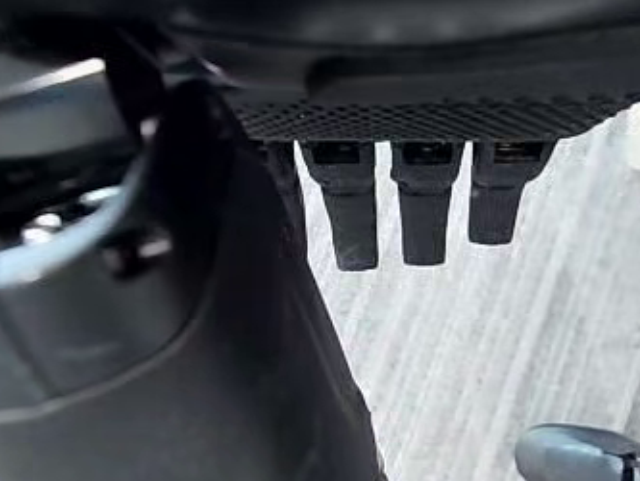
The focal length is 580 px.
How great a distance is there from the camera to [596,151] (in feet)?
1.953

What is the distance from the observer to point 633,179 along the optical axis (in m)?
0.576

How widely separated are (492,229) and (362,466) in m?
0.104

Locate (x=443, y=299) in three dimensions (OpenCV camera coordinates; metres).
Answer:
(0.144, 0.069, 0.671)

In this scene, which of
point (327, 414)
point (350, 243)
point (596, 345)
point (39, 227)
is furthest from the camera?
point (596, 345)

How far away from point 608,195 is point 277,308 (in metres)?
0.613

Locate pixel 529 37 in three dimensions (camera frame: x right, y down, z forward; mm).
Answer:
(22, -21, 57)

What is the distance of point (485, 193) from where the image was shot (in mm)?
148

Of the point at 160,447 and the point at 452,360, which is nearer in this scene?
the point at 160,447

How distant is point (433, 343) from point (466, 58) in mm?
638

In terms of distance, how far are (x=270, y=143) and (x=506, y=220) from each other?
87mm

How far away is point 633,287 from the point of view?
1.876 ft

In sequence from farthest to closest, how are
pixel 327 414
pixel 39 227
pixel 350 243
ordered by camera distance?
1. pixel 350 243
2. pixel 327 414
3. pixel 39 227

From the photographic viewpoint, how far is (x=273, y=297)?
63 millimetres

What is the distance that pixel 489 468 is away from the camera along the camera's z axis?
0.633 metres

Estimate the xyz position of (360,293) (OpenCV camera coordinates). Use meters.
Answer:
(0.051, 0.065, 0.726)

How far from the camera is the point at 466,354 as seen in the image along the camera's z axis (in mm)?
653

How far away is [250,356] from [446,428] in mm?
649

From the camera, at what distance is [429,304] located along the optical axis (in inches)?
26.72

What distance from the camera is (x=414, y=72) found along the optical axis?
65 mm

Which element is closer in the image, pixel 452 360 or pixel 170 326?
pixel 170 326

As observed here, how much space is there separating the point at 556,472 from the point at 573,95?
57.4cm

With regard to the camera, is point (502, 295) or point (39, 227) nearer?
point (39, 227)
